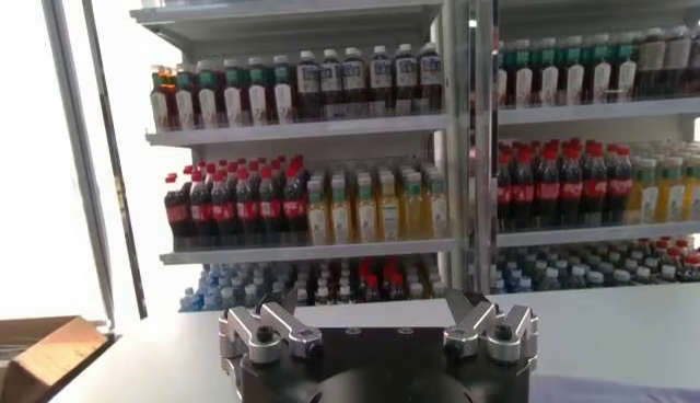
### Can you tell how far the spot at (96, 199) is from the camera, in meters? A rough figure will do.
1.73 m

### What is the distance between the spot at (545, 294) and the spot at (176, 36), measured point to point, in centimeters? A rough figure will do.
130 cm

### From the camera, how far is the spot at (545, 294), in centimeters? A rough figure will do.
55 cm

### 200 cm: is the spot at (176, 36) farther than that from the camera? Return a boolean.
false

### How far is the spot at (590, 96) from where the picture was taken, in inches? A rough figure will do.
41 in

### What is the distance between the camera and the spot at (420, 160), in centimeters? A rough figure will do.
133 cm

